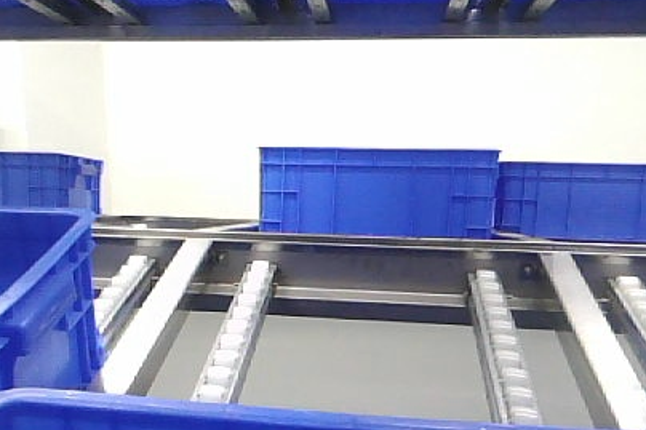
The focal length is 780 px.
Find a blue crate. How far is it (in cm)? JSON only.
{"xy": [426, 194], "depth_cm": 130.8}
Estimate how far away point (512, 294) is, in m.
0.997
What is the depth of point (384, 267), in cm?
101.7
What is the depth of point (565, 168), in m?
1.512
